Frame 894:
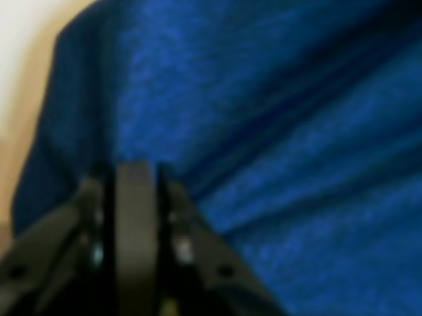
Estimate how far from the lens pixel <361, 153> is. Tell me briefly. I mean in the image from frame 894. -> Maybe 150 mm.
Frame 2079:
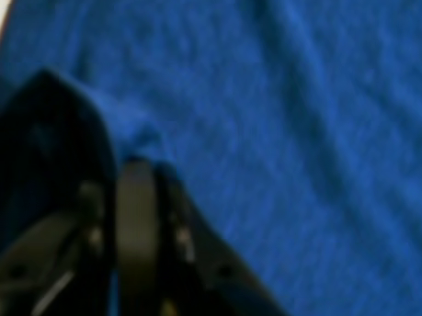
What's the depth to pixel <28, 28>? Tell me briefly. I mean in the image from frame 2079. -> Roughly 143 mm.
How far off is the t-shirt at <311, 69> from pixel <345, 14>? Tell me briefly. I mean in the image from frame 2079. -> 27 mm
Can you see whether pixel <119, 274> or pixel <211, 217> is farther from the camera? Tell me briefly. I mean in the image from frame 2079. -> I think pixel <211, 217>.
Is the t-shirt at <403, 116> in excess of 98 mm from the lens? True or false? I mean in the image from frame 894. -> true
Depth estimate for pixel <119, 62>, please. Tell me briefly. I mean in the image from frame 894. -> Roughly 133 mm from the viewpoint.
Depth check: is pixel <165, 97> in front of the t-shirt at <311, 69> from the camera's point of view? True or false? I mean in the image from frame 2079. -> true
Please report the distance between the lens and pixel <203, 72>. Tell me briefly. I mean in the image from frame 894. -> About 142 mm.
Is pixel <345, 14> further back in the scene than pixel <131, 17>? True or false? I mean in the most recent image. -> true
